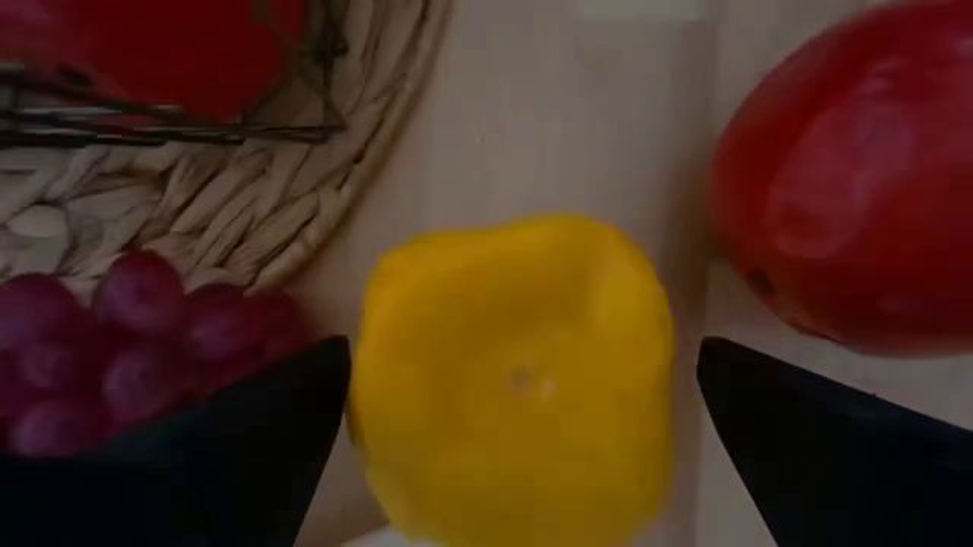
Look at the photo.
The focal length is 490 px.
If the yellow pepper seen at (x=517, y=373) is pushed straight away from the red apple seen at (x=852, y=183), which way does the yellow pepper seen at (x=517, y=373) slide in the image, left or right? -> Left.
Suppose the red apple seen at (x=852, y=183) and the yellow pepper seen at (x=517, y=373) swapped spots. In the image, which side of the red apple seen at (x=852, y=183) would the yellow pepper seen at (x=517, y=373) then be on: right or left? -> Right.
